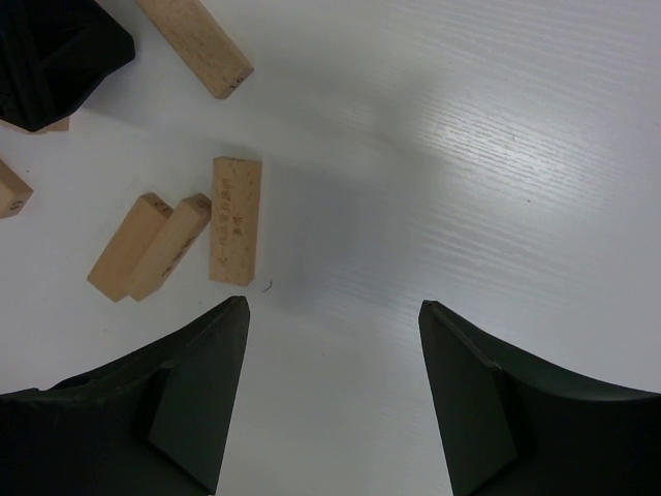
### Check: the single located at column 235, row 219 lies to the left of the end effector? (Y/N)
Y.

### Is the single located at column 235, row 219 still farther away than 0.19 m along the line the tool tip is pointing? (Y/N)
N.

